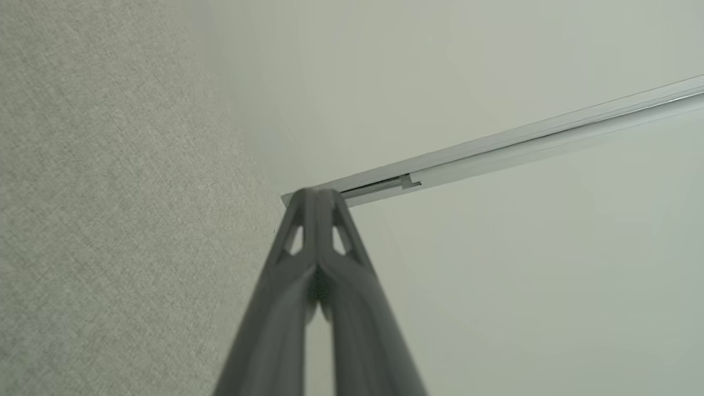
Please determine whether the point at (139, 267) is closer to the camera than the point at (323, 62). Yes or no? yes
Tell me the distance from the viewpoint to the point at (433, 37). I'd say 22.3 inches.
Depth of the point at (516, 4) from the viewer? Roughly 21.3 inches from the viewpoint.
